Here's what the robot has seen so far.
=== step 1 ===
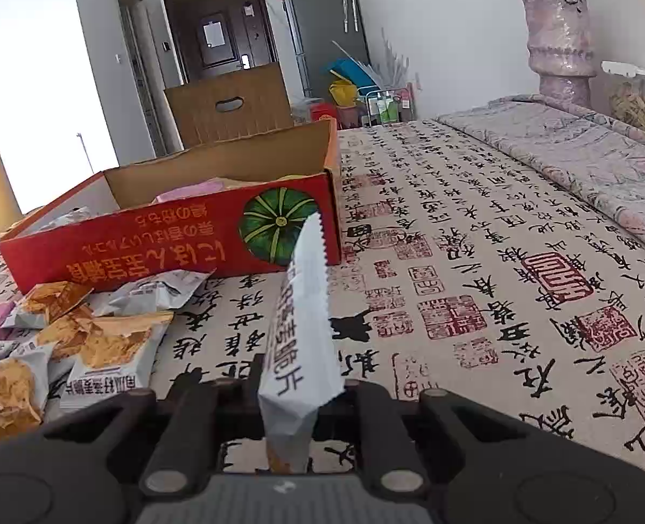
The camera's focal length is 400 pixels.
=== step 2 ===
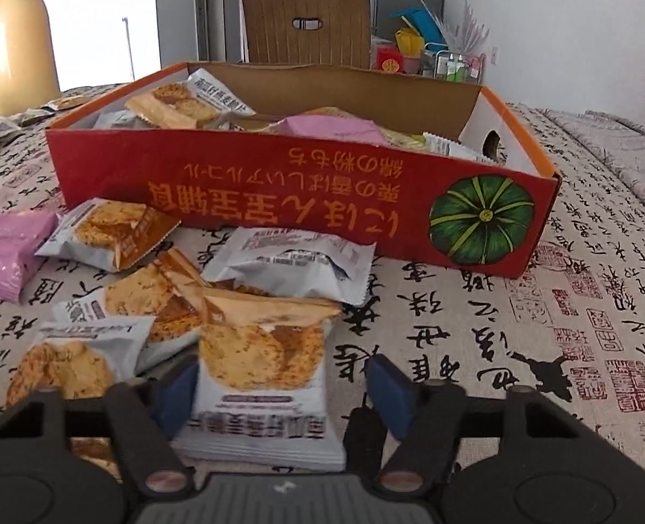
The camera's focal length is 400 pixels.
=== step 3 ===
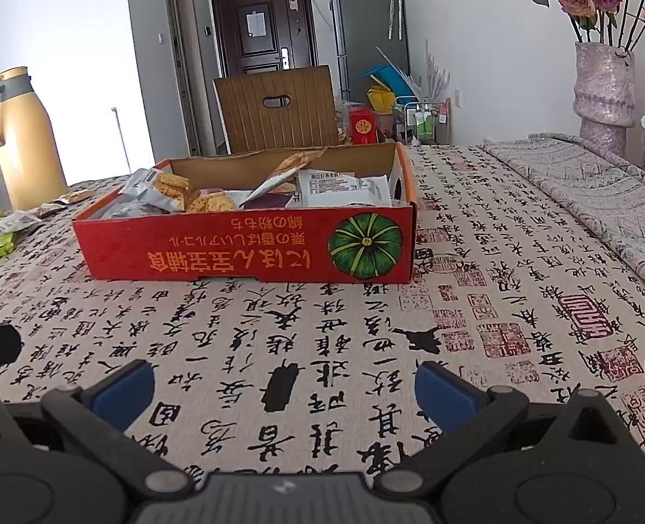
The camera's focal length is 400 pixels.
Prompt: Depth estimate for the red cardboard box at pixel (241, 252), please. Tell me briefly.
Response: The depth is 32.8 centimeters.

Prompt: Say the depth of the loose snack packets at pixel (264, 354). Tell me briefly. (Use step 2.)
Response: Its depth is about 15.1 centimeters.

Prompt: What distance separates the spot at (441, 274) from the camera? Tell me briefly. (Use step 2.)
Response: 22.2 centimeters from the camera.

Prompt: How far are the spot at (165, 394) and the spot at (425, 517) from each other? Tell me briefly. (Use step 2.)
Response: Best guess: 6.9 centimeters.

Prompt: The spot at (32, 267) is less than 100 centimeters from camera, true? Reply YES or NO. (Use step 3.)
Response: YES

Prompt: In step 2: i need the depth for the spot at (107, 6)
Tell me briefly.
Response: 204.0 centimeters from the camera.

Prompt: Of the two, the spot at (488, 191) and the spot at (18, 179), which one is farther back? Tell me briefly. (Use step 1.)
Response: I'd go with the spot at (18, 179).

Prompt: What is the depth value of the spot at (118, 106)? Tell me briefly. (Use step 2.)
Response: Estimated at 28.9 centimeters.

